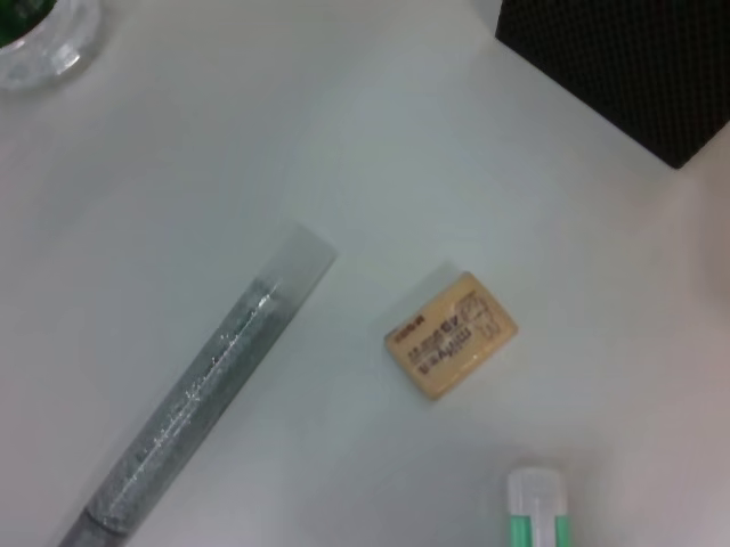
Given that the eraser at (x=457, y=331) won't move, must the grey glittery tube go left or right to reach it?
Right.
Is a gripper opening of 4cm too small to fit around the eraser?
No.
